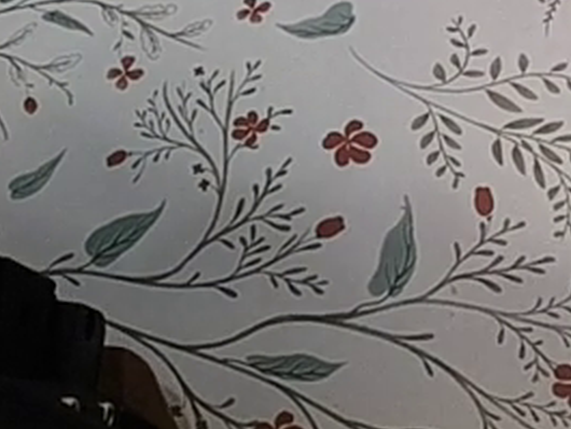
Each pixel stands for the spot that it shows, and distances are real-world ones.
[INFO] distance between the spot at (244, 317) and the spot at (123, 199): 0.063 meters.
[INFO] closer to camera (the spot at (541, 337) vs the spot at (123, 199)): The spot at (541, 337).
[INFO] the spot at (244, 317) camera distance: 0.230 meters.
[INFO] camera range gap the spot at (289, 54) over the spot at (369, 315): 0.038 meters.
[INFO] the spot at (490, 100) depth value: 0.236 meters.
